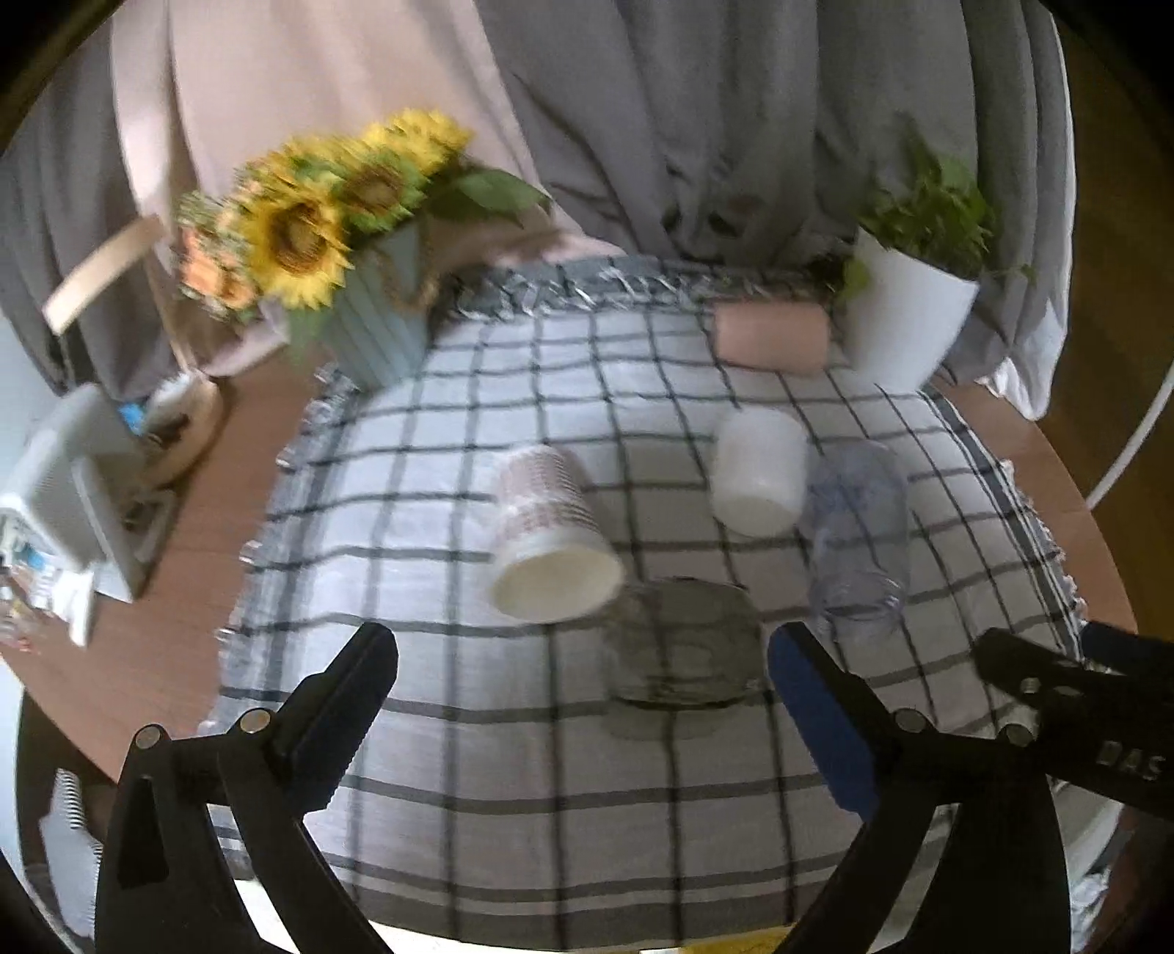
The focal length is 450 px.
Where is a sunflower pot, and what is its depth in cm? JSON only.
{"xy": [376, 323], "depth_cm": 36.3}
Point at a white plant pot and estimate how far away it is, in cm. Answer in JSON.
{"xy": [910, 312], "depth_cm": 31.9}
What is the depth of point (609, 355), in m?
0.43
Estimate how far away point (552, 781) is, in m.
0.21
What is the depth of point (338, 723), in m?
0.07
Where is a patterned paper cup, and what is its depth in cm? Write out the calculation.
Pixel: (552, 571)
Edges: (496, 531), (604, 539)
Size in pixels = sqrt((604 - 496)^2 + (539 - 531)^2) = 108 px
True size: about 5.7 cm
Distance = focal length * true size / size in pixels = 450 * 5.7 / 108 = 23.8 cm
